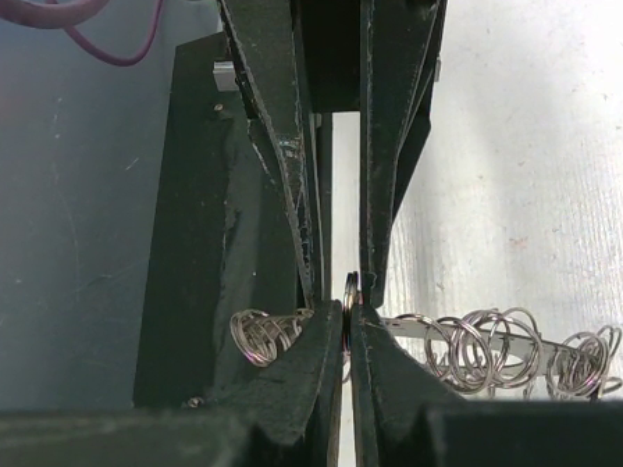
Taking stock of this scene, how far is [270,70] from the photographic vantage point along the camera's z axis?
140 mm

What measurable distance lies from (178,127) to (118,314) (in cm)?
16.8

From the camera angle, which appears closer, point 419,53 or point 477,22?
point 419,53

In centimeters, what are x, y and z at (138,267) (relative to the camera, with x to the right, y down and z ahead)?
(-13.9, 2.8, 45.4)

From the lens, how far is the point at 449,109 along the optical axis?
384mm

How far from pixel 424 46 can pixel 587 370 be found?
0.23 m

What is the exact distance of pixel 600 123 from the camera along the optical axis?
33.4 cm

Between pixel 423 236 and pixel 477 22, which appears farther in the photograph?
pixel 477 22

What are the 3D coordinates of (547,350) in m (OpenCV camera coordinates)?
(0.135, 0.067, 0.301)

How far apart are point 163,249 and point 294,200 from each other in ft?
1.07

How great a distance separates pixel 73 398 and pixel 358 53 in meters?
0.38

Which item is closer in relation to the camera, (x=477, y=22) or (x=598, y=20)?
(x=598, y=20)

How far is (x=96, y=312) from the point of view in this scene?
1.499ft

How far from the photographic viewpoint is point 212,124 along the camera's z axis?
475mm

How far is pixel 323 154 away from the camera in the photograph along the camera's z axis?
41.9 cm

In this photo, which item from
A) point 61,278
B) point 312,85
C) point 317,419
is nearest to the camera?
point 317,419

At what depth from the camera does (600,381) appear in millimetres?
280

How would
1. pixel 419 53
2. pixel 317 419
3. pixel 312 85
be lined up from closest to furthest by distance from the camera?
pixel 317 419 → pixel 419 53 → pixel 312 85

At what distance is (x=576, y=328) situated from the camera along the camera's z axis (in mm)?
298

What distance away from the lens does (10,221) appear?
54.5cm

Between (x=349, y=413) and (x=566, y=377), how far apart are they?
0.13 m

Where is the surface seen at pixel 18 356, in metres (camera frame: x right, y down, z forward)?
(-0.246, 0.104, 0.477)

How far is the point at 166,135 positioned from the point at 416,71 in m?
0.39
